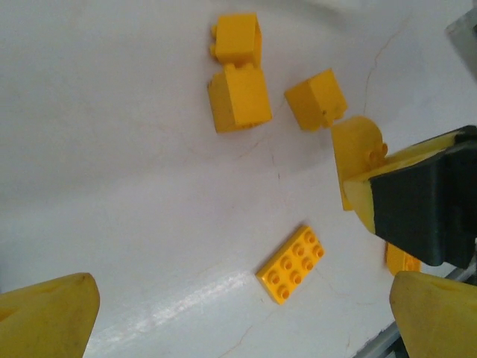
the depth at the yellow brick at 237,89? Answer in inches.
7.9 in.
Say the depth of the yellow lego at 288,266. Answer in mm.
241 mm.
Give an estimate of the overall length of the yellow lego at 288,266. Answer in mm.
63 mm.
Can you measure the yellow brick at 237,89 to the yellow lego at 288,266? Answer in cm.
14.5 cm.
